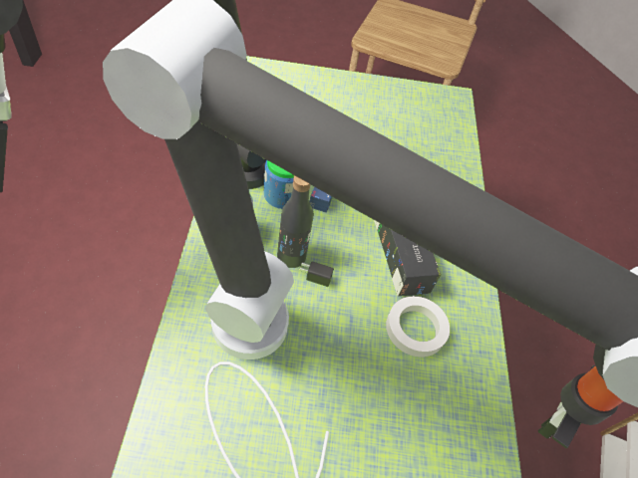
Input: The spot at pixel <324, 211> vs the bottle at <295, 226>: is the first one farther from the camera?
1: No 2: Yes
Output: 2
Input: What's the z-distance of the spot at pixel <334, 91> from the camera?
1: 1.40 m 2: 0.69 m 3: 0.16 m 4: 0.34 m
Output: 1
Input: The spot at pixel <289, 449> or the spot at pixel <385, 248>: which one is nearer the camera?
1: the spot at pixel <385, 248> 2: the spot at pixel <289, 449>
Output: 2
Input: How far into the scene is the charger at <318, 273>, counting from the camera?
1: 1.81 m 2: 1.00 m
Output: 2
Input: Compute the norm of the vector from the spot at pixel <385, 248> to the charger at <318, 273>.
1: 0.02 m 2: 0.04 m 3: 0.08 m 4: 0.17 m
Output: 4
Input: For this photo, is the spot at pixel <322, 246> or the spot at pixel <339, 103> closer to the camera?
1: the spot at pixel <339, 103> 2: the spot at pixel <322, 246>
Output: 2
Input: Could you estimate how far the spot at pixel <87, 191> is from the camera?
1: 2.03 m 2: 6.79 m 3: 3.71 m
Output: 1
